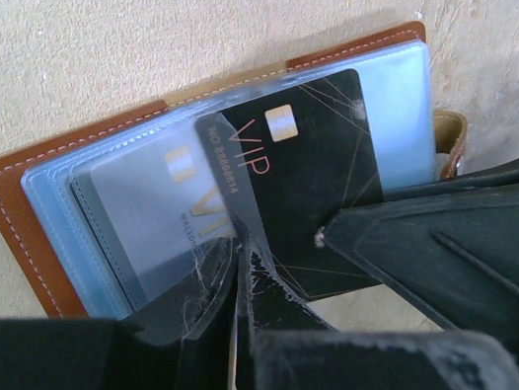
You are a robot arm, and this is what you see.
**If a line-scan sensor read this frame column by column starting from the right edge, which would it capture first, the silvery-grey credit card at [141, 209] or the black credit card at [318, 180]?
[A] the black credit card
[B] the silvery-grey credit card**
[A]

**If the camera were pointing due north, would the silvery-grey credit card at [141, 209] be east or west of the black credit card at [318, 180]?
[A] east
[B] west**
[B]

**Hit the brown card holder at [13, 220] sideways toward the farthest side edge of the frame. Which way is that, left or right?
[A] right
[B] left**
[A]

